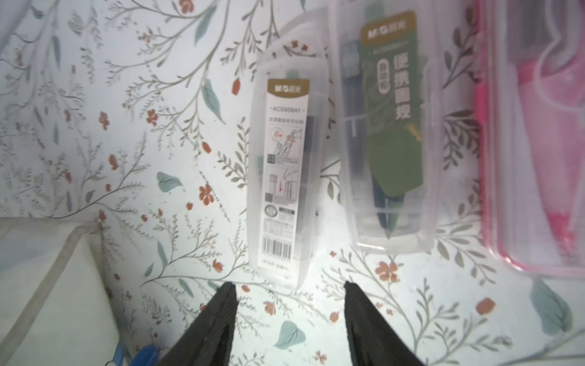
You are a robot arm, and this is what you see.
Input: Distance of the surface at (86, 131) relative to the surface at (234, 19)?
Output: 21.5 centimeters
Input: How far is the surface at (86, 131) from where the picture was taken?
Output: 22.6 centimeters
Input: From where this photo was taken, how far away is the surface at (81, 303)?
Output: 20.7 centimeters
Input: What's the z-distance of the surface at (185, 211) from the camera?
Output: 18.5 centimeters
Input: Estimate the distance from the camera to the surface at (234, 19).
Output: 13.5 centimeters
